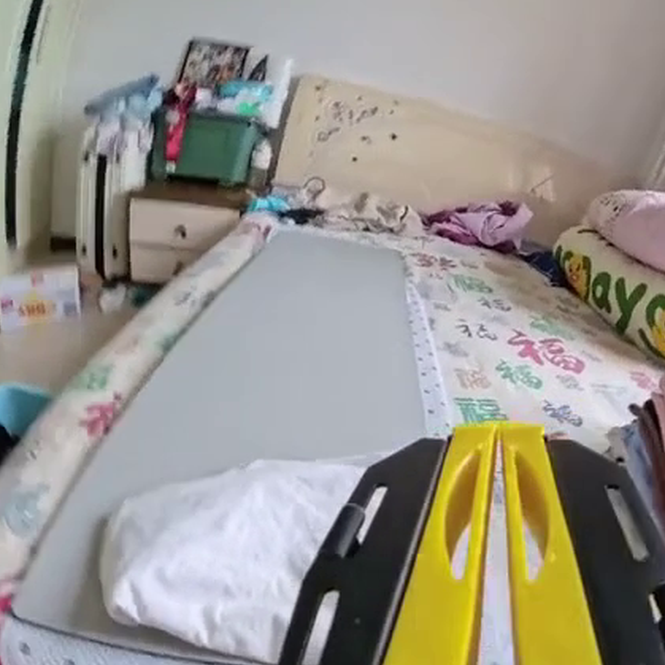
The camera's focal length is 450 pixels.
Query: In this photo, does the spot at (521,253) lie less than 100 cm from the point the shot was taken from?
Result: No
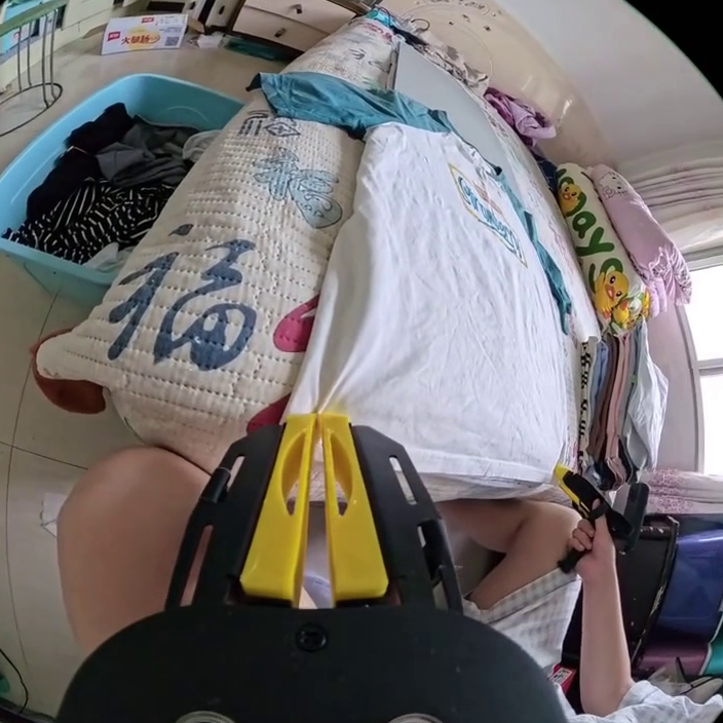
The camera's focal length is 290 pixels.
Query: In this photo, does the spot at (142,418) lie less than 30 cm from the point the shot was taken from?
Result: Yes
